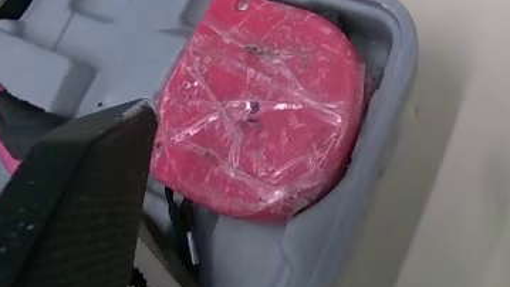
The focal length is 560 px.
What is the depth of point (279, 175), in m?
0.134
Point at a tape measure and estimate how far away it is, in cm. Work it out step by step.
Location: (266, 118)
Edge pixels: (219, 214), (301, 8)
Size in pixels = √((301 − 219)² + (214 − 8)²) = 222 px
Real size ≈ 5.7 cm
Depth = focal length × real size ÷ size in pixels = 560 × 5.7 ÷ 222 = 14.4 cm
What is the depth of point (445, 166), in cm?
13.7
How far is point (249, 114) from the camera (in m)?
0.143
